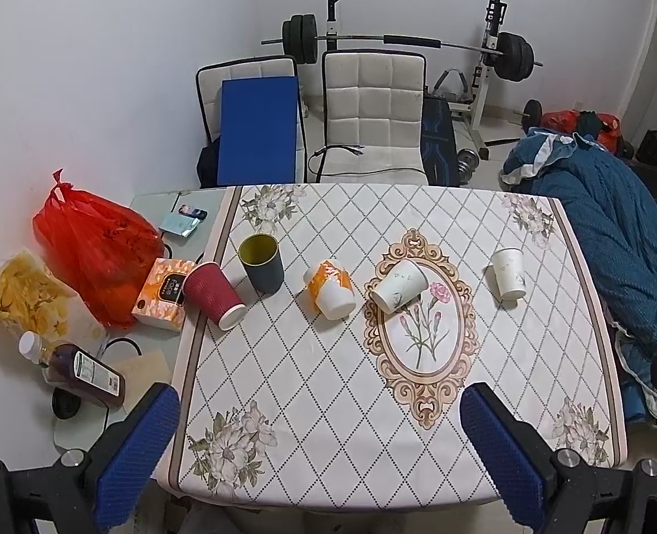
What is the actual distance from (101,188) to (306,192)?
0.540 m

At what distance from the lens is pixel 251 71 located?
3.863 ft

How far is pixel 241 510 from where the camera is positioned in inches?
37.60

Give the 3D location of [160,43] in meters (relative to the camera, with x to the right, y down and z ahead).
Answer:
(-0.549, -0.757, 0.860)

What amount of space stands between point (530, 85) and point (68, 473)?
9.834 ft

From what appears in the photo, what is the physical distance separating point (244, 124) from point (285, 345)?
96.0 cm

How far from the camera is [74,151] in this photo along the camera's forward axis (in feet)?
1.970

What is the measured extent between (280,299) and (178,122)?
86.8 cm

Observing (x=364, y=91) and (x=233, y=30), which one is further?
(x=233, y=30)

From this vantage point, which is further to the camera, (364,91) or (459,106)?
(459,106)

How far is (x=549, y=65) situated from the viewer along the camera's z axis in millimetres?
1864

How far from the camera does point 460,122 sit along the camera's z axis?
230.8 cm

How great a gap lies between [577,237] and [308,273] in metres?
1.350

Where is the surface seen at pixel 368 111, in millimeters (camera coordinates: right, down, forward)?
(171, -654, 1321)

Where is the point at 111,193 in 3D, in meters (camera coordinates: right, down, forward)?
(-0.582, -0.207, 0.774)

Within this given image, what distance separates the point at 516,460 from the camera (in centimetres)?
7.5

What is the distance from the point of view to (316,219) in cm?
78.0

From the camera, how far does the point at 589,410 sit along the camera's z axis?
48.5 cm

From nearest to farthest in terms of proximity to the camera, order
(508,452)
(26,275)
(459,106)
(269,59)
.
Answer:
(508,452) < (26,275) < (269,59) < (459,106)

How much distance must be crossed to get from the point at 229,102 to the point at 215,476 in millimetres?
1255

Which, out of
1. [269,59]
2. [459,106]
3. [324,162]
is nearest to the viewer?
[269,59]

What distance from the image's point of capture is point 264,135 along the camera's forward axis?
1228mm

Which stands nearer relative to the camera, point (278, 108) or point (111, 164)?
point (111, 164)
